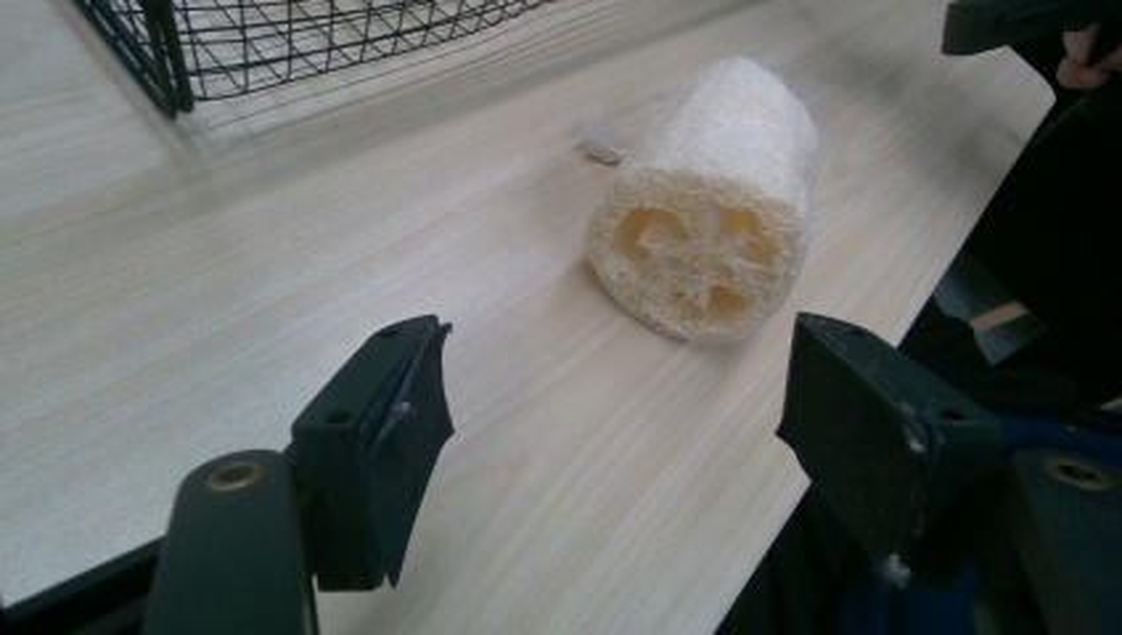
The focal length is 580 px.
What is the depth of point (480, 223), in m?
0.194
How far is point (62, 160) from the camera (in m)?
0.154
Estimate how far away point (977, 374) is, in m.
0.316
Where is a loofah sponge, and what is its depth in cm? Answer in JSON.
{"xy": [694, 239], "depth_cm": 16.4}
